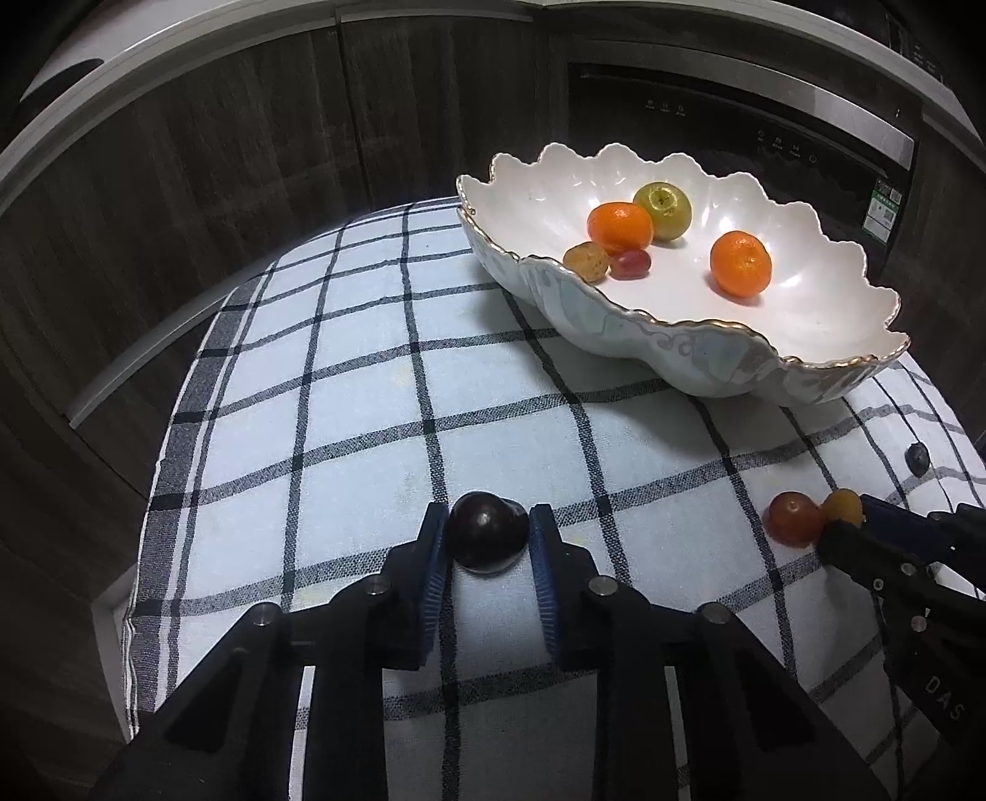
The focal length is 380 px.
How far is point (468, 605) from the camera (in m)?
0.114
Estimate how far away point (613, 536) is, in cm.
12.7
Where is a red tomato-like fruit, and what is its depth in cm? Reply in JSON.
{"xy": [795, 516], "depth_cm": 10.7}
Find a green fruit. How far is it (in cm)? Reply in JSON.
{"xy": [662, 211], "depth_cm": 22.7}
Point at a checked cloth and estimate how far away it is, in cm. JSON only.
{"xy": [370, 400], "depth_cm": 17.3}
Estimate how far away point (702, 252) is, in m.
0.246
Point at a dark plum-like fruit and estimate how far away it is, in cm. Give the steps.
Location: (487, 539)
Opposite edges: (446, 521), (525, 547)
Size in the image = sqrt((525 - 446)^2 + (547 - 521)^2) = 83 px
Real size: about 2.6 cm
Depth = focal length * real size / size in the image = 380 * 2.6 / 83 = 11.9 cm
